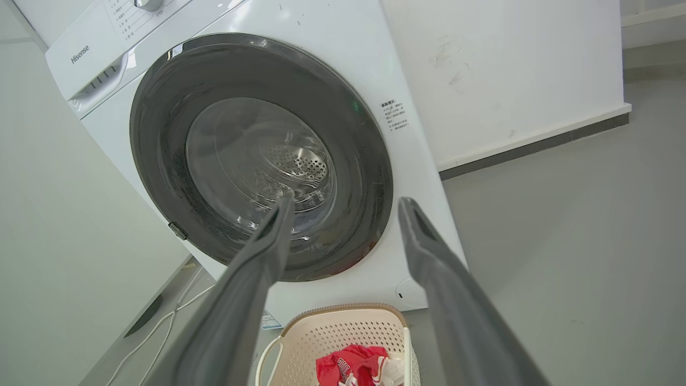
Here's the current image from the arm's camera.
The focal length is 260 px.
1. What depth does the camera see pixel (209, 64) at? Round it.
15 inches.
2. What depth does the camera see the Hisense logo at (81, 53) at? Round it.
17 inches.
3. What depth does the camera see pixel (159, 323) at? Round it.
46 inches.
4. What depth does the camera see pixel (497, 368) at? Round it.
2 inches.
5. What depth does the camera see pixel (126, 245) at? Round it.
46 inches.
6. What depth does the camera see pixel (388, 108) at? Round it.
16 inches.
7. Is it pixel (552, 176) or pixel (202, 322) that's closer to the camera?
Pixel (202, 322) sits closer.
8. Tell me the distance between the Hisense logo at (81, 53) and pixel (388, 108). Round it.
It's about 21 inches.
